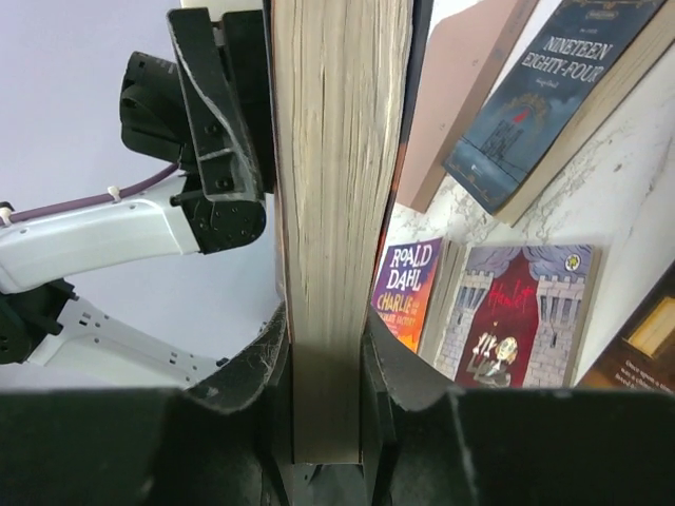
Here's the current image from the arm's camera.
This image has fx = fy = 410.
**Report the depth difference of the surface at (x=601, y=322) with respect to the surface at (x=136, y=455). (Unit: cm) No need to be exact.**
25 cm.

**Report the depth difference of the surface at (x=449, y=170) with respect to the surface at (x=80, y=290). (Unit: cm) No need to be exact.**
-27 cm.

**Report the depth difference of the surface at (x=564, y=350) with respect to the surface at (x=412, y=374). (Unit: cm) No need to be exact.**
21 cm.

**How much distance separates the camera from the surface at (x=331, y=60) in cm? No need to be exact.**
8 cm.

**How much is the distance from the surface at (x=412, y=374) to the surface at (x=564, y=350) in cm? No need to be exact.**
26 cm.

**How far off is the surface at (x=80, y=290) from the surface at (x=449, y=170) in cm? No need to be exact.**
67 cm.

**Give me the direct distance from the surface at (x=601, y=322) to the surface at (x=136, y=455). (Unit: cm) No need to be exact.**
32 cm.

